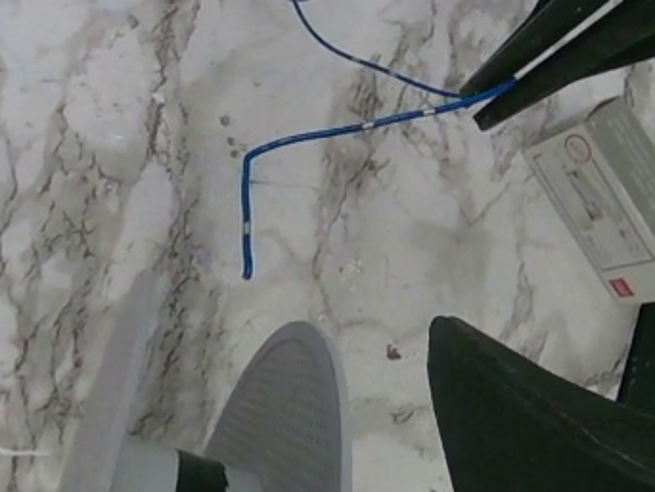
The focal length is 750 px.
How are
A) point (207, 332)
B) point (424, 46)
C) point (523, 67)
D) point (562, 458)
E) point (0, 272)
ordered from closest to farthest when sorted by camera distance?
point (562, 458) < point (523, 67) < point (0, 272) < point (207, 332) < point (424, 46)

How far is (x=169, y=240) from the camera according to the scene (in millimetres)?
385

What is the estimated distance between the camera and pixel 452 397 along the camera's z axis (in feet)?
0.443

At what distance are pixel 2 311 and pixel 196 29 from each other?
183 millimetres

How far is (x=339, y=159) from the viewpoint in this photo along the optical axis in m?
0.425

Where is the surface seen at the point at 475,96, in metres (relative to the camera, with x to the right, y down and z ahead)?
(0.037, -0.037, 0.193)

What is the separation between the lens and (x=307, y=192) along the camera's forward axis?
0.415 metres

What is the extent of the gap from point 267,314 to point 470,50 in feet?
0.675

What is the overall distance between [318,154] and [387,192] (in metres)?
0.045

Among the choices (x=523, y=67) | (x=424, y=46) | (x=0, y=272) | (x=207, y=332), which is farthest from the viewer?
(x=424, y=46)

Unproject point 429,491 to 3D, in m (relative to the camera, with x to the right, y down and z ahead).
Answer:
(0.054, 0.131, 0.412)

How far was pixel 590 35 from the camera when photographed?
6.86 inches

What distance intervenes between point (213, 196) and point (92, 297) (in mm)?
83

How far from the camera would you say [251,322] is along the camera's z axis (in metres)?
0.393

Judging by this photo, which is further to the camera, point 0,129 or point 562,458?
point 0,129

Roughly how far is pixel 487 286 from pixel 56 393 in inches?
9.64

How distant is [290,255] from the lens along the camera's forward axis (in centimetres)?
40.6

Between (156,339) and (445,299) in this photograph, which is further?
(445,299)

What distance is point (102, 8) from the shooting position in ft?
1.284

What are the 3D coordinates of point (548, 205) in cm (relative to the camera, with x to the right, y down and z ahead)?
(13.1, -2.4, 46.7)

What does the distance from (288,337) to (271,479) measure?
2.18 inches

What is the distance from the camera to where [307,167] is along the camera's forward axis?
0.417m
